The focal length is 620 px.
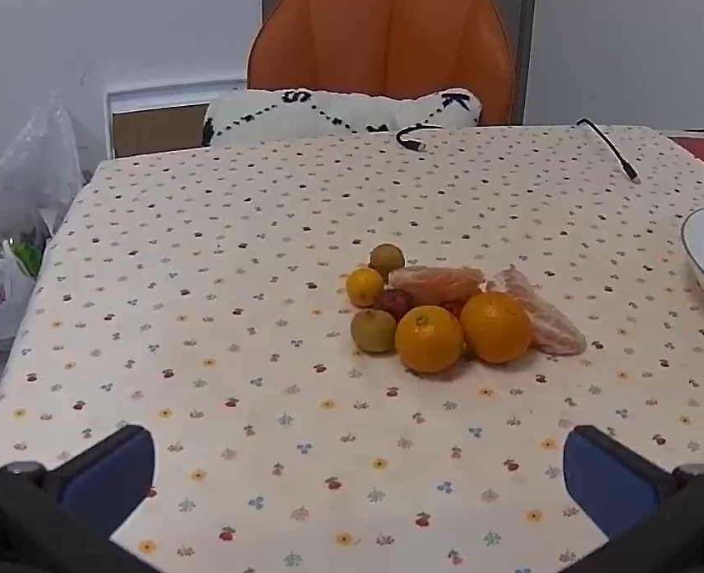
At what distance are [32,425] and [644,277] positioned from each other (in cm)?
43.9

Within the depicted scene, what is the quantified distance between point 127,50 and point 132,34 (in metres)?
0.050

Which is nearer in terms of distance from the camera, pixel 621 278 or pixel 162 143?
pixel 621 278

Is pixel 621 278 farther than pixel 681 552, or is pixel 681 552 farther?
pixel 621 278

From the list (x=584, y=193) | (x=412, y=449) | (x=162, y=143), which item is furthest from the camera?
(x=162, y=143)

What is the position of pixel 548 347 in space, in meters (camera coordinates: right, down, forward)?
(0.120, 0.037, 0.366)

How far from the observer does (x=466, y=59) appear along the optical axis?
103.2 centimetres

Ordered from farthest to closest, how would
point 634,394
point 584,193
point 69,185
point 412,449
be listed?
point 69,185 > point 584,193 > point 634,394 > point 412,449

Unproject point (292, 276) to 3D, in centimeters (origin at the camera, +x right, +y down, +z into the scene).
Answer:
(-4.2, -0.7, 44.4)

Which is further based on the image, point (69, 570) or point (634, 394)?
point (634, 394)

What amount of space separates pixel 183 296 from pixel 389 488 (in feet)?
0.695

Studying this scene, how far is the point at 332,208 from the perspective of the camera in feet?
1.770

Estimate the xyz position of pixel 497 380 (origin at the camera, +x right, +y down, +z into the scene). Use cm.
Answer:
(8.4, 5.5, 35.1)

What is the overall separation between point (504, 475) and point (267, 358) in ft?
0.512

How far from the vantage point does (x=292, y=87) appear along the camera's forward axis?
3.543ft

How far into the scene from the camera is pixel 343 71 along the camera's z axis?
110.5cm

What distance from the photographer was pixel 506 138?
2.318 ft

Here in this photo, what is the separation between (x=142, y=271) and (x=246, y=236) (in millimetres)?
91

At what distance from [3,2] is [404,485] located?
6.073 ft

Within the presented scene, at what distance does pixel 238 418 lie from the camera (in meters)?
0.323

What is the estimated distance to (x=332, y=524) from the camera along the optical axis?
0.878 ft

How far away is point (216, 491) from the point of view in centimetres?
28.1

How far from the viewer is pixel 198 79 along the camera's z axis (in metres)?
1.775
